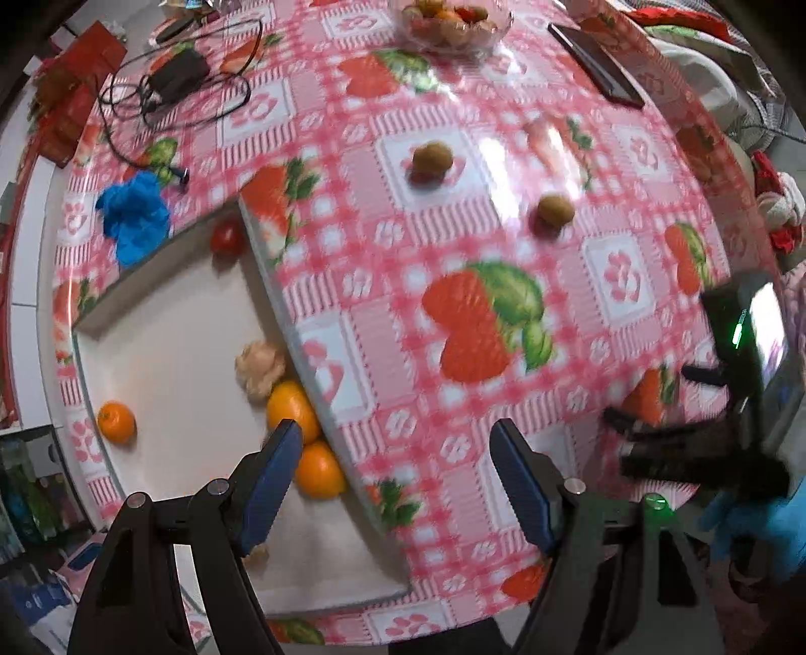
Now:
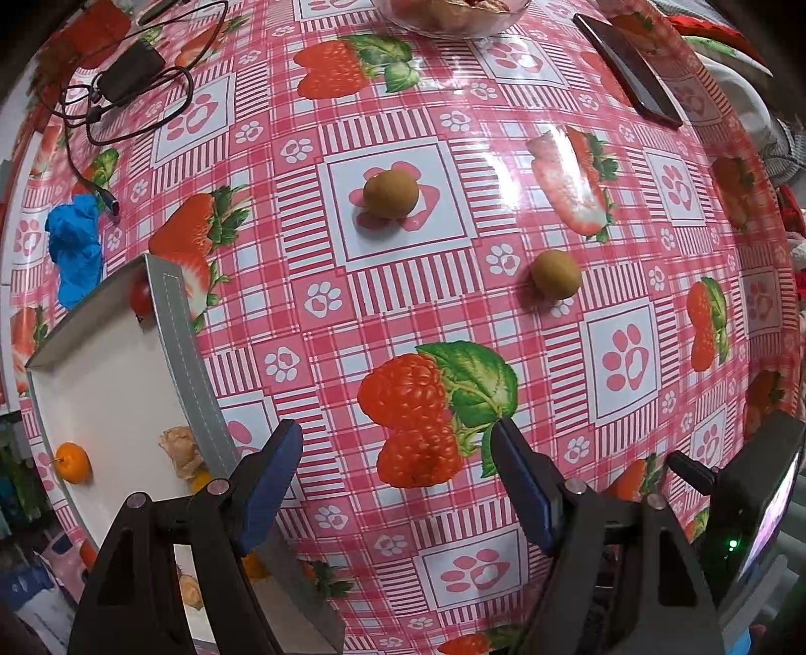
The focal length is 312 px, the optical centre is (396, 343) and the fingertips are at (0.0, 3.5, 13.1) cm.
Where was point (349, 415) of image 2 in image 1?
[415, 320]
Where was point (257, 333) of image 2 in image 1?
[335, 261]
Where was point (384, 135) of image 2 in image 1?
[419, 122]
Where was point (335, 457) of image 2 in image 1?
[405, 357]
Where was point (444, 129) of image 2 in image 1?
[462, 118]
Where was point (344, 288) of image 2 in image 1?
[404, 225]
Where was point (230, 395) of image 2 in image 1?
[308, 314]
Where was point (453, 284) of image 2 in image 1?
[483, 221]
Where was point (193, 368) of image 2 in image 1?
[277, 293]
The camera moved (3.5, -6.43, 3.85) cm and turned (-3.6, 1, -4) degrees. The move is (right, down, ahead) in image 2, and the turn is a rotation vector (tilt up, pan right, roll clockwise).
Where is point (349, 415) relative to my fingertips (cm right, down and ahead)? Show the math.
Match in image 1: (415, 320)
Lens distortion: small
Corrected for the turn = (415, 320) rotated by (3.6, -1, 4) degrees = (412, 301)
Parallax in y = 301 - 415 = -114 px
Pixels from centre = 301 - 343 = -42 px
Depth = (focal length * move down - pixels from centre * move ahead) / parallax = (312 * (-6.43) - (-42) * 3.85) / (-114) = (-2006.16 - (-161.7)) / (-114) = -1844.46 / (-114) = 16.2 cm
Right of the camera ≈ -2.5 cm
Down from the camera ≈ 3.9 cm
From the fingertips = (right, down, depth) - fingertips = (-2.5, 3.9, 16.2) - (0.0, 3.5, 13.1) = (-2.5, 0.4, 3.1) cm
Between the fingers? no
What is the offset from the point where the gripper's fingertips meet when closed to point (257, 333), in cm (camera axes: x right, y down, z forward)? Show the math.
Match in image 1: (335, 261)
Lens distortion: small
Corrected for the turn = (335, 261) rotated by (3.6, -1, 4) degrees = (335, 235)
Parallax in y = 235 - 333 = -98 px
Pixels from centre = 235 - 343 = -108 px
Depth = (focal length * move down - pixels from centre * move ahead) / parallax = (312 * (-6.43) - (-108) * 3.85) / (-98) = (-2006.16 - (-415.8)) / (-98) = -1590.36 / (-98) = 16.2 cm
Right of the camera ≈ -7.8 cm
Down from the camera ≈ -0.5 cm
From the fingertips = (right, down, depth) - fingertips = (-7.8, -0.5, 16.2) - (0.0, 3.5, 13.1) = (-7.8, -4.0, 3.1) cm
Between the fingers? no
